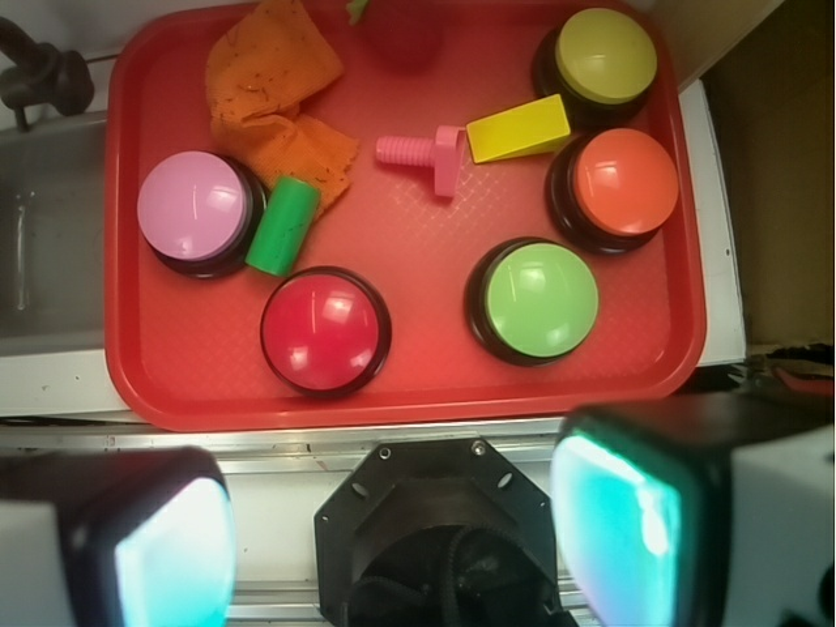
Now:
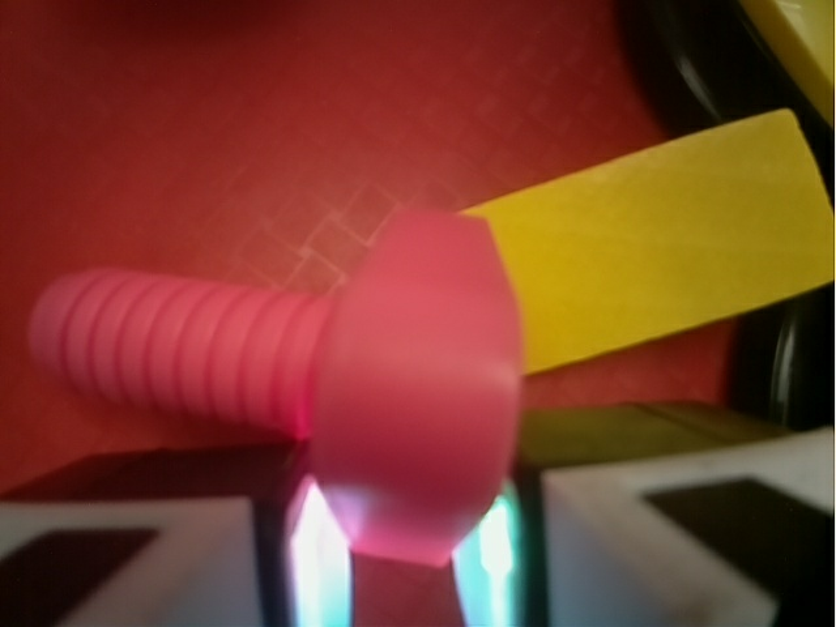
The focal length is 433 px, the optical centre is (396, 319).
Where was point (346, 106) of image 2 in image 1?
[445, 99]
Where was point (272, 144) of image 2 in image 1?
[425, 108]
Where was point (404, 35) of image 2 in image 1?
[462, 80]
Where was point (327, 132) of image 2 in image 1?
[439, 106]
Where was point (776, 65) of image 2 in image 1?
[564, 85]
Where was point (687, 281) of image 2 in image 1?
[521, 141]
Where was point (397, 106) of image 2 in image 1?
[458, 99]
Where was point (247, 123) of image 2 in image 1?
[420, 103]
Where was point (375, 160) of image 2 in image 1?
[451, 113]
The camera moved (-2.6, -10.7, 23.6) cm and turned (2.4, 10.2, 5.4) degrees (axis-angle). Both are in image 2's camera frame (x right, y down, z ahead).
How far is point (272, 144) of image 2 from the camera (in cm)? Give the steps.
Match in image 1: (425, 108)
Lens distortion: small
With the camera's turn undone = (425, 108) rotated by (-2.4, -10.2, -5.4) degrees = (329, 130)
Shift in x = 329 − 272 = 57 px
Pixels from centre = 329 − 396 = -67 px
Depth = (focal length × move right − pixels from centre × move ahead) ÷ shift = (433 × (-2.6) − (-67) × 23.6) ÷ 57 = (-1125.8 − (-1581.2)) ÷ 57 = 455.4 ÷ 57 = 8.0 cm
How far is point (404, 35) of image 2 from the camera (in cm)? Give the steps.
Match in image 1: (462, 80)
Lens distortion: too large to triangulate
Estimated depth ≈ 8.3 cm
